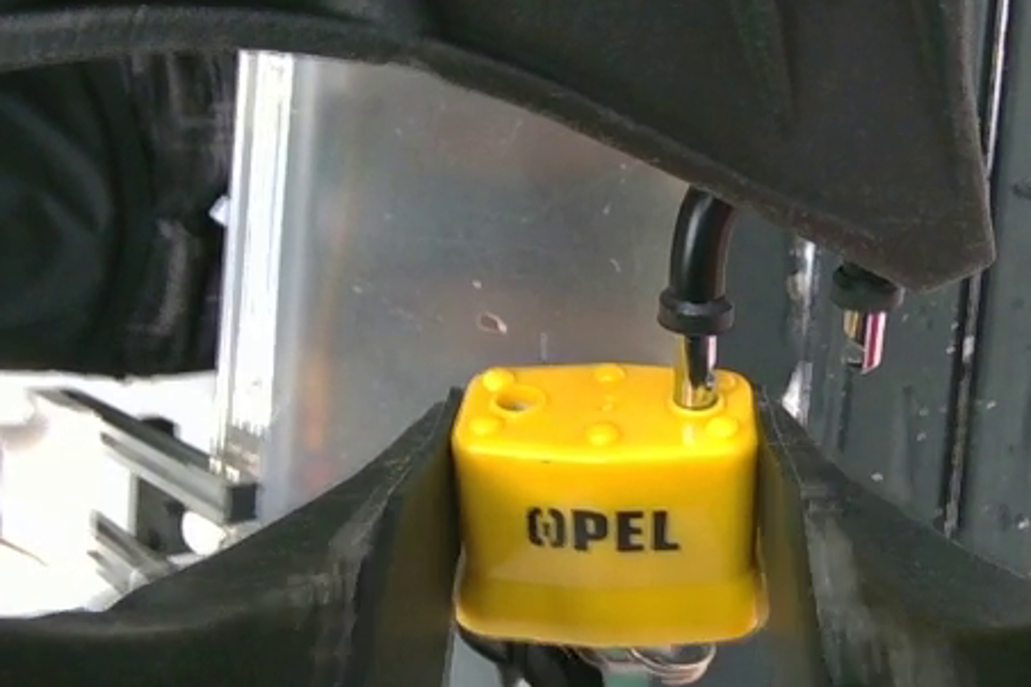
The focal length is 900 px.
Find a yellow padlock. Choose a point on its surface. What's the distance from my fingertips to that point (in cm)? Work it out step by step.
Where the fingertips would meet: pixel (612, 422), depth: about 14.9 cm
Yellow padlock: pixel (605, 494), depth: about 12.3 cm
Ahead = object depth - fingertip depth = 12.3 - 14.9 = -2.6 cm
Right of the fingertips: about 0.0 cm
Down from the fingertips: about 0.6 cm
Total distance = sqrt(ahead^2 + right^2 + down^2) = sqrt((-2.6)^2 + 0.0^2 + 0.6^2) = 2.7 cm
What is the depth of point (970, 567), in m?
0.08
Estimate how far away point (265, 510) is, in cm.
65.9
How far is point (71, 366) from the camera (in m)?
0.95
